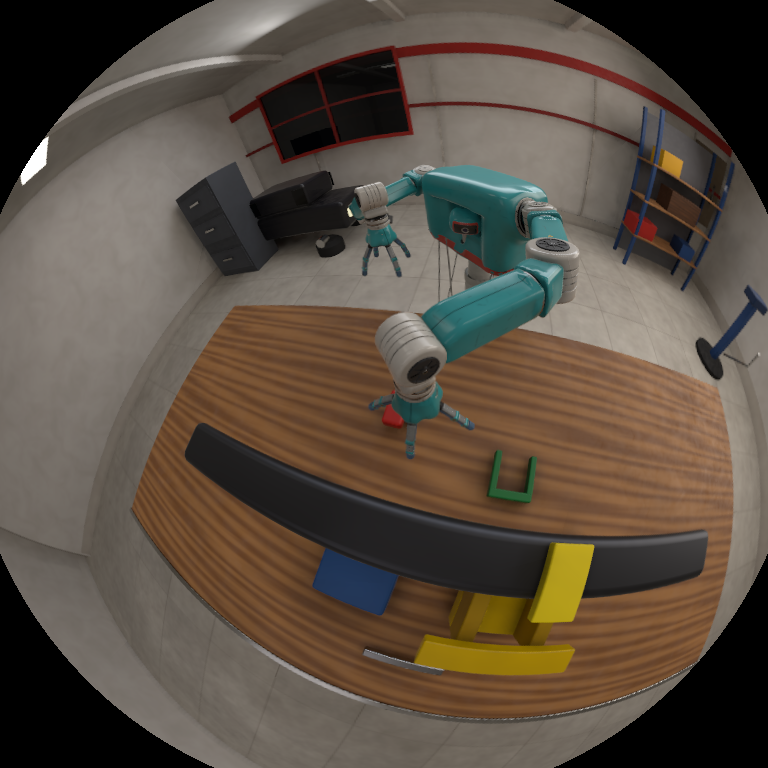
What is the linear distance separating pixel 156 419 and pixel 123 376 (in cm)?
105.3

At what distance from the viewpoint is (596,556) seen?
0.395 feet

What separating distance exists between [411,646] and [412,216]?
157.80 inches

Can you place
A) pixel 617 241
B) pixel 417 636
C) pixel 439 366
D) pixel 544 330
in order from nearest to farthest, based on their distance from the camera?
pixel 439 366
pixel 417 636
pixel 544 330
pixel 617 241

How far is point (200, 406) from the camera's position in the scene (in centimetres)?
76.9

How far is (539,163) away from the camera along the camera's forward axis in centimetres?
200.4

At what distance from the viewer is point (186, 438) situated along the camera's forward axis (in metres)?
0.709

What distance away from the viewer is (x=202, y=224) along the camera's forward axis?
2.367 metres

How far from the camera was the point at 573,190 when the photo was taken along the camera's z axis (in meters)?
2.082

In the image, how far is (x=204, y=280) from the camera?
3.111 meters

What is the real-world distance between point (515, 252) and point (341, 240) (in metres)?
2.633

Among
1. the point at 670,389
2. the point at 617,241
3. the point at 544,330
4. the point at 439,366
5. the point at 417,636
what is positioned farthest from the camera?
the point at 617,241

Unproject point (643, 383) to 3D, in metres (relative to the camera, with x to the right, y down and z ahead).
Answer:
(0.813, -0.002, 0.493)

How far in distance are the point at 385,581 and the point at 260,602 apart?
14.03 inches

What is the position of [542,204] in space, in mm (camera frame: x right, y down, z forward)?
(395, -447, 430)

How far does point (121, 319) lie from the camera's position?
193.9 centimetres

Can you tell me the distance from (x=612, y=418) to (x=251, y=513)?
998 millimetres

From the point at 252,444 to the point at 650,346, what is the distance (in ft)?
9.762

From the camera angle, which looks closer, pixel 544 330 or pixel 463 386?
pixel 463 386

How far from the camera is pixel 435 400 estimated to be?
1.218ft

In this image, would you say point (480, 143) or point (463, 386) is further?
point (480, 143)

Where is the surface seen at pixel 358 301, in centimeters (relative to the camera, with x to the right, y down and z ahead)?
(-23.1, -74.9, 220.6)

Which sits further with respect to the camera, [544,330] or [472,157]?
[472,157]
